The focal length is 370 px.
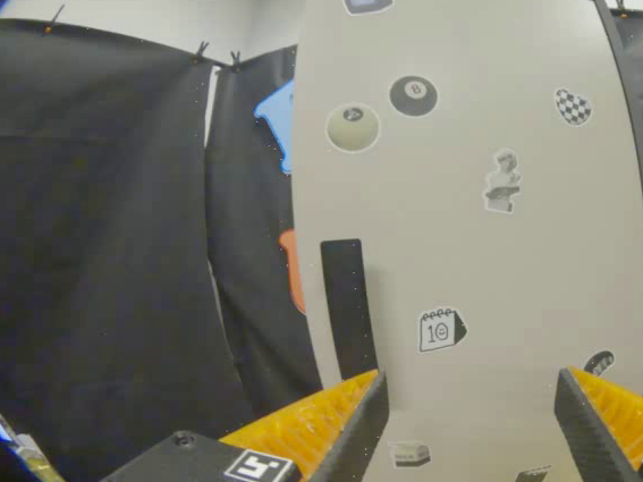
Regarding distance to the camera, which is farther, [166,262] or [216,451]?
[166,262]

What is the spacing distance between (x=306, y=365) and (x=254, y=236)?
467 mm

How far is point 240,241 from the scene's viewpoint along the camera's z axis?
1163 mm

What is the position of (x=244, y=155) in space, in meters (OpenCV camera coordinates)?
(-0.268, -0.307, 1.180)

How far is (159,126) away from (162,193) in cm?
24.2

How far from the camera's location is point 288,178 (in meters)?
1.108

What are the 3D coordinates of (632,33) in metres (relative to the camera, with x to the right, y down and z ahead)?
(0.788, -0.714, 0.611)

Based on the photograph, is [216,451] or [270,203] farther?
[270,203]

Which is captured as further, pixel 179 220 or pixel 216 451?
pixel 179 220

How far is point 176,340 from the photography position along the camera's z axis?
3.439 feet

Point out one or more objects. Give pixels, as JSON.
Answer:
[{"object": "black vertical handle strip", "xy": [348, 306]}]

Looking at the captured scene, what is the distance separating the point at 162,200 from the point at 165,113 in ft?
1.032

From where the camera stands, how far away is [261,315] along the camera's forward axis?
3.736ft

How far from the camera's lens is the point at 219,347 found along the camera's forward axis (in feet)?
3.789

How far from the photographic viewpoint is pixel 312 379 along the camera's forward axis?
1.073 m

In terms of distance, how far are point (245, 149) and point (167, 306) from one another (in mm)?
604

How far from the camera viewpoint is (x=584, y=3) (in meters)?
0.274

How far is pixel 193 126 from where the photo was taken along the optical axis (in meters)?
1.175
